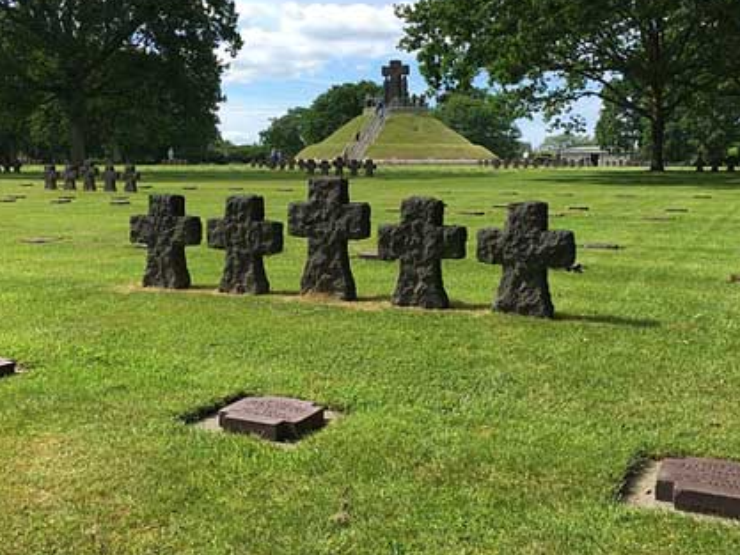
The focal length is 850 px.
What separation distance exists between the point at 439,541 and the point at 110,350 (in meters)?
3.41

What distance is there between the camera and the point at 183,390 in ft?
15.7

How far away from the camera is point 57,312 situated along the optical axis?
23.1 ft

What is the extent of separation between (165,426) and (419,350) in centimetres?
214

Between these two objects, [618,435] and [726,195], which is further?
[726,195]

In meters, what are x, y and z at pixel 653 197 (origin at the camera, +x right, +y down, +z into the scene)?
(7.38, -2.09, 22.60)

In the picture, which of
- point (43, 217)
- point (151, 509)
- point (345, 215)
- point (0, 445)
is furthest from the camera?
point (43, 217)

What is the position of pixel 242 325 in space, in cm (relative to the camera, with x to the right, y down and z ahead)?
(-99, 37, 654)

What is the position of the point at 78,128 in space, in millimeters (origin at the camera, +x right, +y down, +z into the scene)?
(-14662, -7509, 41958)

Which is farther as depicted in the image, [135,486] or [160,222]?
[160,222]

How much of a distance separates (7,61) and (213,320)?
37.9 m

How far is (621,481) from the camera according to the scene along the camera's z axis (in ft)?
11.9

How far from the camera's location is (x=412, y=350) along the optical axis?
584cm

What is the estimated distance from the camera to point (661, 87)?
39.8 m

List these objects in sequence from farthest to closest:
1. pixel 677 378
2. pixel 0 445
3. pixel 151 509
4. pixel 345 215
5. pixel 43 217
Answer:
pixel 43 217 > pixel 345 215 > pixel 677 378 > pixel 0 445 > pixel 151 509

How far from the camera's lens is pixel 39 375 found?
16.8ft

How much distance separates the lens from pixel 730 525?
3254 millimetres

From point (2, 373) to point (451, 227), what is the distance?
12.0 ft

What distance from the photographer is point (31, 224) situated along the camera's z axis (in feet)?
49.8

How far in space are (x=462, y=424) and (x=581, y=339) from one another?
217 centimetres

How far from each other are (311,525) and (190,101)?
41005mm

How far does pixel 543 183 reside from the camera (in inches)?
1251

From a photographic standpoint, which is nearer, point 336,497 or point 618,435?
point 336,497
